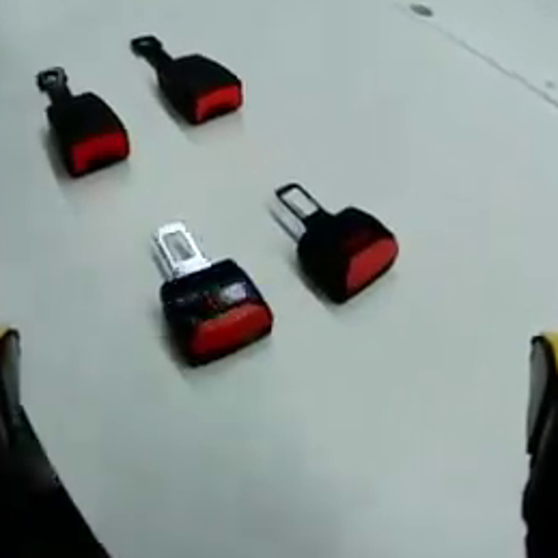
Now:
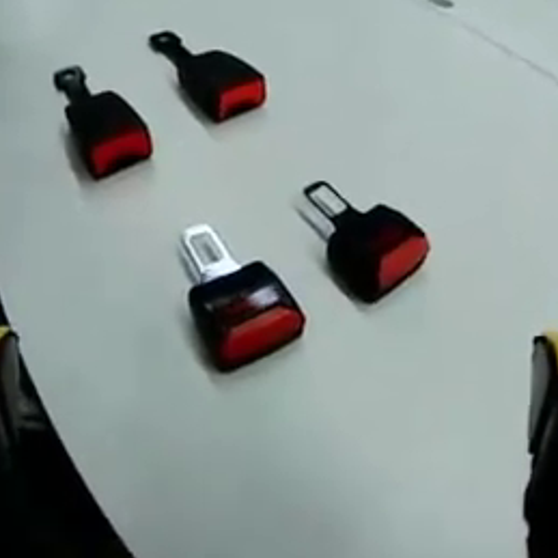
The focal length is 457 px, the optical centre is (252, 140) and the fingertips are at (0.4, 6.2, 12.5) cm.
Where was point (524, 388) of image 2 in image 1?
[520, 389]
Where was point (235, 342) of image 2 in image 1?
[205, 337]
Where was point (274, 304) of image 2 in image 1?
[243, 301]
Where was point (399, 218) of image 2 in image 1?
[369, 220]
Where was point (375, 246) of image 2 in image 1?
[345, 247]
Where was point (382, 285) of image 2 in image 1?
[351, 286]
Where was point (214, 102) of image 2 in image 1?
[191, 105]
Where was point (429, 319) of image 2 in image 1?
[400, 320]
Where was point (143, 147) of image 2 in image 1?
[121, 148]
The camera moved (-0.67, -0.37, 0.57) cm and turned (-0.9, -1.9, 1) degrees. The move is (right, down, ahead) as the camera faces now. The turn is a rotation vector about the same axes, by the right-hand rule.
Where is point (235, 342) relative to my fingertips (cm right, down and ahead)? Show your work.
Match in image 1: (205, 337)
Lens distortion: large, but it mostly cancels out here
With the camera's turn undone = (205, 337) rotated by (0.9, 1.9, -1) degrees = (224, 329)
Parallax in y = 329 - 342 = -13 px
Pixels from centre = 329 - 140 = 189 px
Depth = (focal length * move down - pixels from centre * move ahead) / parallax = (457 * (-0.37) - 189 * 0.57) / (-13) = (-169.09 - 107.73) / (-13) = -276.82 / (-13) = 21.3 cm
Right of the camera ≈ -0.9 cm
Down from the camera ≈ 10.1 cm
Offset = (right, down, depth) - fingertips = (-0.9, 10.1, 21.3) - (0.4, 6.2, 12.5) = (-1.3, 3.9, 8.8) cm
Between the fingers? no
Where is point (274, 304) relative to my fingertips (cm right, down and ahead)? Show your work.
Match in image 1: (243, 301)
Lens distortion: too large to triangulate
Depth ≈ 22.1 cm
Right of the camera ≈ 1.1 cm
Down from the camera ≈ 8.3 cm
Offset = (right, down, depth) - fingertips = (1.1, 8.3, 22.1) - (0.4, 6.2, 12.5) = (0.7, 2.1, 9.6) cm
Between the fingers? no
